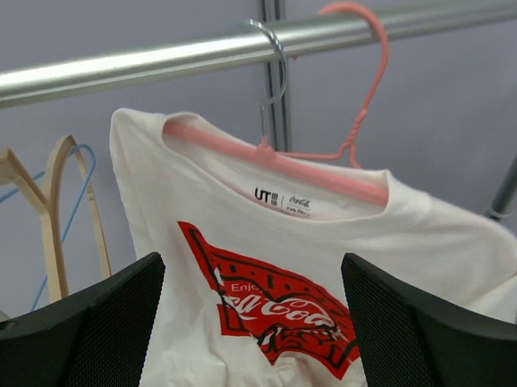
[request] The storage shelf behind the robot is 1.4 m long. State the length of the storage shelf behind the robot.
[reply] The storage shelf behind the robot is 1.4 m long.
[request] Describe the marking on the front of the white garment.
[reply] It has a red printed patch with dark edging and white lettering that includes the word "Enjoy".
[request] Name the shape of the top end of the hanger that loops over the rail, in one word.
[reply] Hook
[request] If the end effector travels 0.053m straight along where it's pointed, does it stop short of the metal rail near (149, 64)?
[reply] Yes.
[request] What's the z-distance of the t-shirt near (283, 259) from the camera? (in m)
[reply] 0.330
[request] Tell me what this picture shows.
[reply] A white shirt with a red Coca-Cola print hangs on a pink hanger beneath a metal rail, with a wooden hanger to the left and two dark gripper fingers in the foreground.
